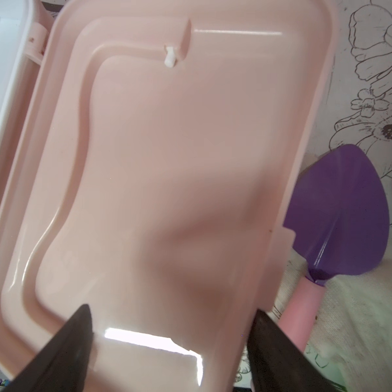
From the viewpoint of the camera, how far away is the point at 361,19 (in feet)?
0.71

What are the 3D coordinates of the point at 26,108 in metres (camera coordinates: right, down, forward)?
(-0.108, -0.052, 0.126)

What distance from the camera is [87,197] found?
4.91 inches

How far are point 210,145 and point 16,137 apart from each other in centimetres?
12.2

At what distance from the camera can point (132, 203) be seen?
119 millimetres

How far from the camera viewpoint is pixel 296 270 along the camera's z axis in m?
0.21

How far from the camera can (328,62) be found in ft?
0.30

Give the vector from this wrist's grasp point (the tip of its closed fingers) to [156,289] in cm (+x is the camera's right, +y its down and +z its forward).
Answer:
(-0.9, -0.4, 1.9)

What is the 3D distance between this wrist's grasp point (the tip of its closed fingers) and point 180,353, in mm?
28

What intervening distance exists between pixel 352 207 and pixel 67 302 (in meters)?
0.22

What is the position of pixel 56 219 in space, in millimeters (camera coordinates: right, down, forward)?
(-86, 14, 125)

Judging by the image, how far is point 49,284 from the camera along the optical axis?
4.94 inches

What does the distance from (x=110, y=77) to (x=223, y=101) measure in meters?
0.07

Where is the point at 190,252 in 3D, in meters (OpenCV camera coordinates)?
(-0.004, 0.026, 0.113)

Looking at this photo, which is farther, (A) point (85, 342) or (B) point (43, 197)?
(B) point (43, 197)

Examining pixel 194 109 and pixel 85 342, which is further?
pixel 194 109

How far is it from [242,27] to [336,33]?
4.1cm

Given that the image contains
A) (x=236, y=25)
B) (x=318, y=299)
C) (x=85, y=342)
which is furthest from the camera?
(x=318, y=299)

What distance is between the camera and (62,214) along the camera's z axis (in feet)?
0.41

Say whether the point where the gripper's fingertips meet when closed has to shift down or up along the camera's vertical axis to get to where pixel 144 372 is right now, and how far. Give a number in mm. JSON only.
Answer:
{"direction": "down", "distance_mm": 36}

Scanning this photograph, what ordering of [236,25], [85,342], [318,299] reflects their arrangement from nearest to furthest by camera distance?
[85,342]
[236,25]
[318,299]

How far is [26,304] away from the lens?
0.408ft

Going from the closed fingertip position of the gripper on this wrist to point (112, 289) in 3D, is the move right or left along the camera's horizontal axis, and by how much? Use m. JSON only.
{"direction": "left", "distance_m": 0.034}

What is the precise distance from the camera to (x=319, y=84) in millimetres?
92

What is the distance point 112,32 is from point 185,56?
0.162ft

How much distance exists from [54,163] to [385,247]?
0.795 ft
